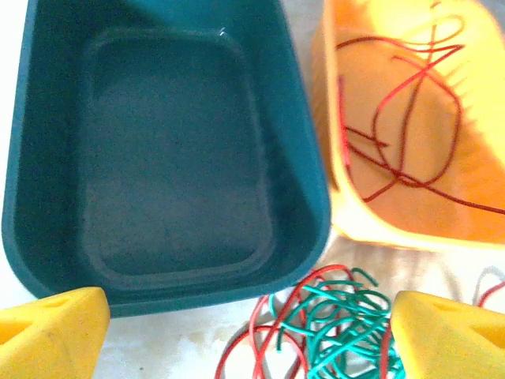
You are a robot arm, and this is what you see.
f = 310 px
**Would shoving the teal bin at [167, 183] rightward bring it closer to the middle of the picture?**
yes

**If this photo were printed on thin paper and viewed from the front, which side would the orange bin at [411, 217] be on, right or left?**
right

